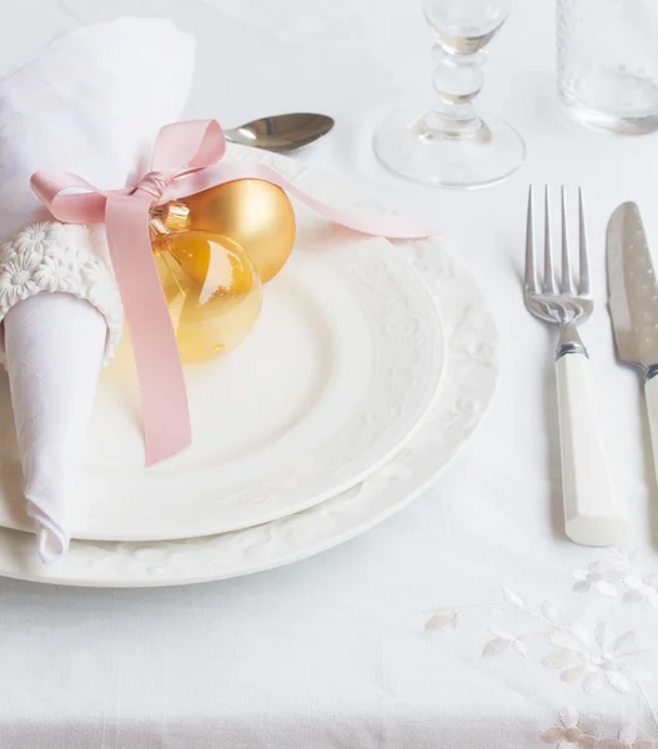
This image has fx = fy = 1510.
- the depth at the gold glass ornament near column 204, row 286?
- 536 millimeters
- the depth at the glass foot?
- 703 millimeters
- the depth at the pink satin ribbon?
- 521 millimeters
- the depth at the silver fork?
- 540 millimeters
